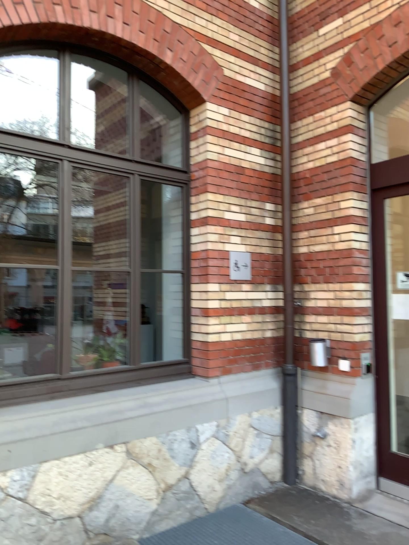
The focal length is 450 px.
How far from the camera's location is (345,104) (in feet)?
12.7

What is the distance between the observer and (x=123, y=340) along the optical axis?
3582mm

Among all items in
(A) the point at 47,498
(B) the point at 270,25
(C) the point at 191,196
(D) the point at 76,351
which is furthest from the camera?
(B) the point at 270,25

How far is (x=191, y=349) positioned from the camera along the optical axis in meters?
3.73

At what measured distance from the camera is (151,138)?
4.23 m

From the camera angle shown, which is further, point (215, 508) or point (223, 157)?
point (223, 157)

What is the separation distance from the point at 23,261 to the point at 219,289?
1.60 m

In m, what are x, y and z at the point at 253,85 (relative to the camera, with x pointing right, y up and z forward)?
(0.47, 1.69, 4.20)

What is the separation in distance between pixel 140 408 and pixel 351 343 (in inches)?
74.1

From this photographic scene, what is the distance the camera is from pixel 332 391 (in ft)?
12.4

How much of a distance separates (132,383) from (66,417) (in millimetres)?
708

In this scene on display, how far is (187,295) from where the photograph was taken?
12.8 ft

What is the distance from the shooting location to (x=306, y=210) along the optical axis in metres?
4.14

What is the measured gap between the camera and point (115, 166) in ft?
11.8

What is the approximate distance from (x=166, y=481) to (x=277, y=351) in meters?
1.55

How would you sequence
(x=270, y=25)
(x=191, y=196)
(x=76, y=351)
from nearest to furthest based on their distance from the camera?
(x=76, y=351) < (x=191, y=196) < (x=270, y=25)

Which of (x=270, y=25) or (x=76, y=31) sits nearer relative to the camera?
(x=76, y=31)

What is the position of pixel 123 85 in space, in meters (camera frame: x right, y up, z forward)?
(-0.70, 1.59, 3.95)

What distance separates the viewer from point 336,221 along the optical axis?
3.91 m

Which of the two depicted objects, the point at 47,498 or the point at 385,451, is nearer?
the point at 47,498

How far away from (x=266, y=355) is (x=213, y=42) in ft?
9.35

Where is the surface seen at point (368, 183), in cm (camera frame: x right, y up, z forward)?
(147, 74, 402)

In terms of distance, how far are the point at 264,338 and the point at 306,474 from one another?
3.99 ft
